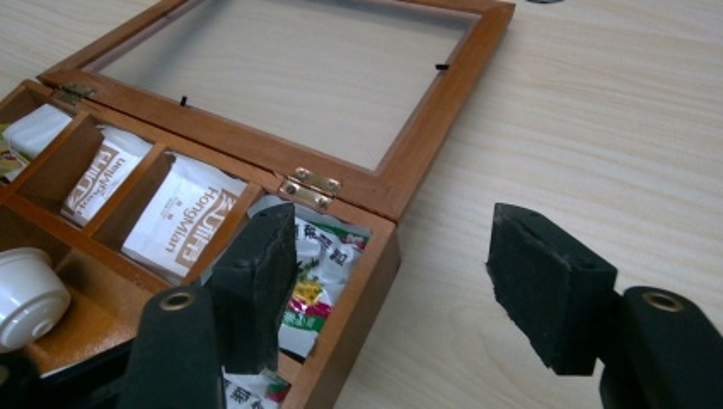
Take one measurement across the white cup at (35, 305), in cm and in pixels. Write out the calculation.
Real span: about 4.7 cm
Edges: (35, 249), (35, 339)
Span in pixels = 339 - 249 = 90 px
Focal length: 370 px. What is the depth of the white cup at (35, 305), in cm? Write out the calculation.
Depth = focal length * real span / span in pixels = 370 * 4.7 / 90 = 19.3 cm
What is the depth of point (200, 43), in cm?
30.6
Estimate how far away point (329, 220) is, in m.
0.159
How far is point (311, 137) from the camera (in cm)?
24.3
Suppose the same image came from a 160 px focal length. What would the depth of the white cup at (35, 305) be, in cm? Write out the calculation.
Depth = focal length * real span / span in pixels = 160 * 4.7 / 90 = 8.4 cm
